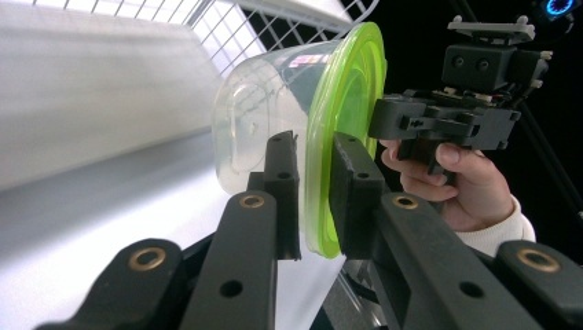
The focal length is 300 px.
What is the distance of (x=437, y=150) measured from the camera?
0.692 feet

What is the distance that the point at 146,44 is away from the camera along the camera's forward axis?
0.359 meters

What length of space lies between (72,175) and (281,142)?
0.728 ft

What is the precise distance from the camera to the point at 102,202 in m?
0.250

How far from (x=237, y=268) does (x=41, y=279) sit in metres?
0.225

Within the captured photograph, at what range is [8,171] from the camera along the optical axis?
0.208 meters

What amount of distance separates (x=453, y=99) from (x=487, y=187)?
80mm

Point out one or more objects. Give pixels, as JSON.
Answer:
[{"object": "clear plastic container", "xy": [250, 116]}]

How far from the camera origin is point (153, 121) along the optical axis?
0.314 m

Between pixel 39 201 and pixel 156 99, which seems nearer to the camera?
pixel 39 201

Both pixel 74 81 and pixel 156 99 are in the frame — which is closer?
pixel 74 81

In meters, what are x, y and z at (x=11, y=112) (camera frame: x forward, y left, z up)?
(0.224, 0.211, 0.040)

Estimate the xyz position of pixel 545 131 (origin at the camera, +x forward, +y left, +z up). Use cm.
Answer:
(91.8, -78.7, 10.6)

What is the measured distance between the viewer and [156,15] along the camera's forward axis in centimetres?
39.2

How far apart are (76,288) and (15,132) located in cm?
12.3

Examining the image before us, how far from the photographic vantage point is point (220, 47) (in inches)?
18.77

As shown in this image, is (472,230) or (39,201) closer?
(39,201)

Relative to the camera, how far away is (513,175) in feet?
3.233
